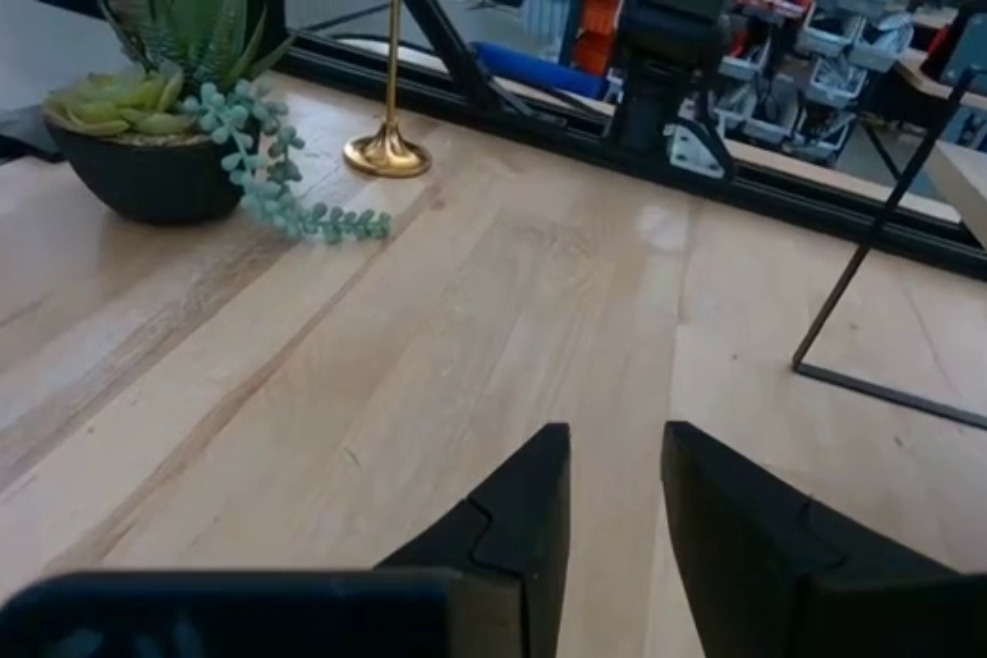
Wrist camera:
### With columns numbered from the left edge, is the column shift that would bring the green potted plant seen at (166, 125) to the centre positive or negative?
positive

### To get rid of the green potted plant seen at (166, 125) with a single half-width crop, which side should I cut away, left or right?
left

